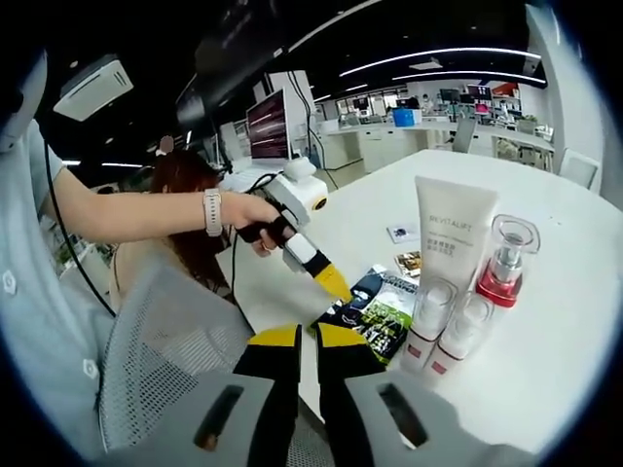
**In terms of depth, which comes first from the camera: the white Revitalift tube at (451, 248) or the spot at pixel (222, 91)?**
The white Revitalift tube at (451, 248).

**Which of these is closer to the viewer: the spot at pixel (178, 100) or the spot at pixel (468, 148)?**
The spot at pixel (178, 100).

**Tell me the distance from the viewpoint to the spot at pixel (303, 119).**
357.4 cm.

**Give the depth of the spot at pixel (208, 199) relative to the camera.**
24.6 cm.

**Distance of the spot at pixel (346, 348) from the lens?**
7.9 cm.

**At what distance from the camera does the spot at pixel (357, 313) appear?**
25.1 cm.

